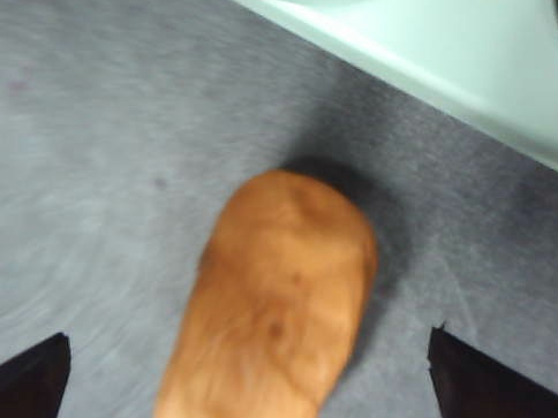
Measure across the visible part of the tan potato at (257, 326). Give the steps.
Actual size ≈ 4.6 cm
Opposite edges: (188, 304), (348, 355)
Apparent size = √((348 - 188)² + (355 - 304)²) = 168 px
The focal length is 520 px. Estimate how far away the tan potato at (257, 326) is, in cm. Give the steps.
Depth = focal length · actual size / apparent size = 520 · 4.6 / 168 = 14.2 cm
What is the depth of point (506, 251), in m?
0.167
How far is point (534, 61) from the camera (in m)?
0.113
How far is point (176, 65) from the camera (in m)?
0.183
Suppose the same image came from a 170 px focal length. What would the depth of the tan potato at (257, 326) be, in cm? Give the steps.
Depth = focal length · actual size / apparent size = 170 · 4.6 / 168 = 4.7 cm
